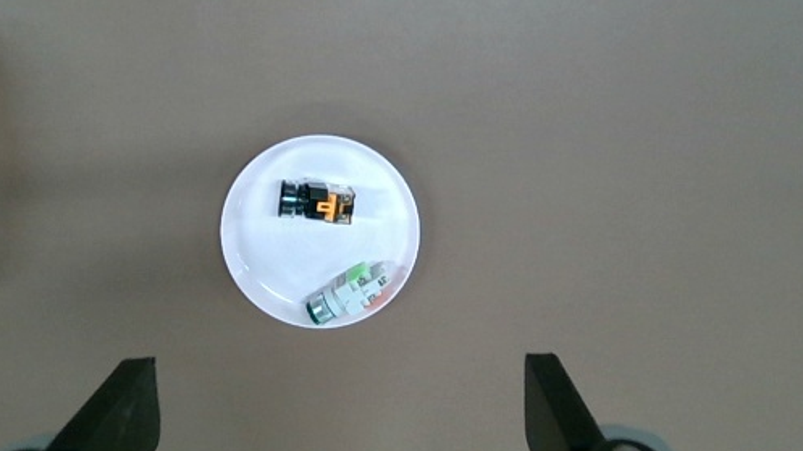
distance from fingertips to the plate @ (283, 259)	45 centimetres
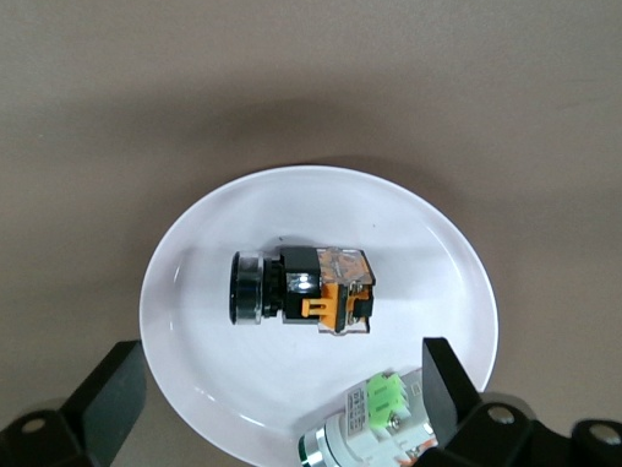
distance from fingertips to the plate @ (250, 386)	13 centimetres
